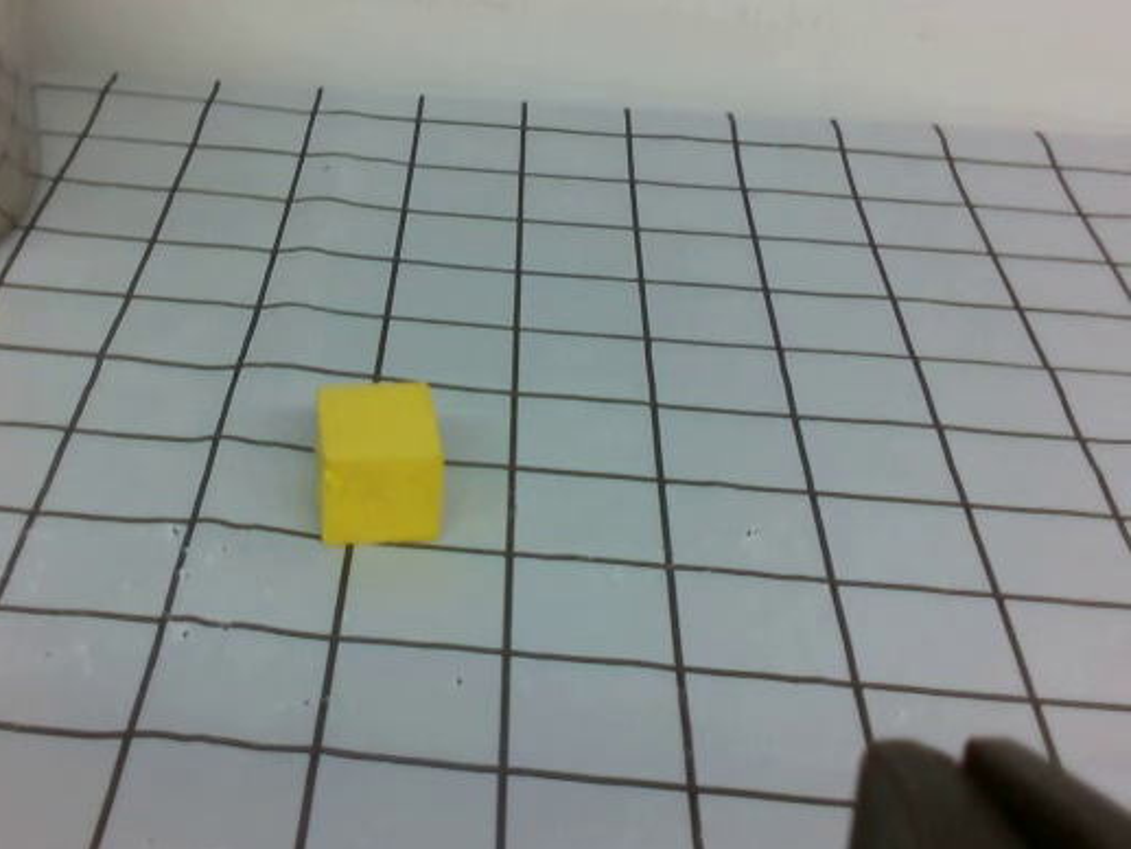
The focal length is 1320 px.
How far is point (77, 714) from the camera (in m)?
0.362
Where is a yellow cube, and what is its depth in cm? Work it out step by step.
Location: (379, 460)
Edges: (377, 384), (382, 543)
Size in pixels = sqrt((382 - 377)**2 + (543 - 384)**2) = 159 px
Actual size ~ 5.0 cm
Distance = focal length * actual size / size in pixels = 1320 * 5.0 / 159 = 41.5 cm
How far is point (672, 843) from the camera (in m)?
0.343
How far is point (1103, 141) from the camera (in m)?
0.671
